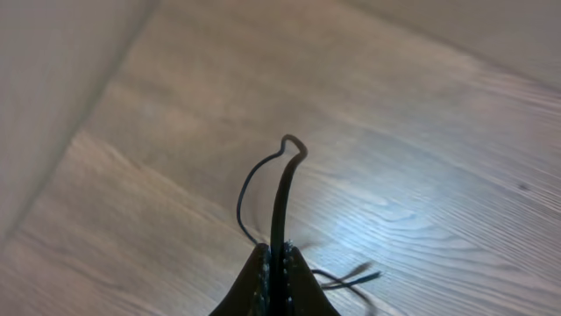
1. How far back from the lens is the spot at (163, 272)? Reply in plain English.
The estimated depth of the spot at (163, 272) from the camera is 16.0 in.
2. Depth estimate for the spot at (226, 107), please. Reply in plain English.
As far as I can tell, the spot at (226, 107) is 17.3 in from the camera.
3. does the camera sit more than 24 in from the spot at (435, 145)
No.
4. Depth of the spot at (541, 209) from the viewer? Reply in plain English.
From the lens, the spot at (541, 209) is about 15.2 in away.
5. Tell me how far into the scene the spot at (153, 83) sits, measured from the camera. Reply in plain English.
The camera is separated from the spot at (153, 83) by 17.8 in.
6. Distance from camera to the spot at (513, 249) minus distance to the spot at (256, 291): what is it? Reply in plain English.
The camera's distance to the spot at (513, 249) is greater than its distance to the spot at (256, 291) by 12.5 in.
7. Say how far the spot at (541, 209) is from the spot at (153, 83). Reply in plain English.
The straight-line distance between the spot at (541, 209) and the spot at (153, 83) is 23.4 in.
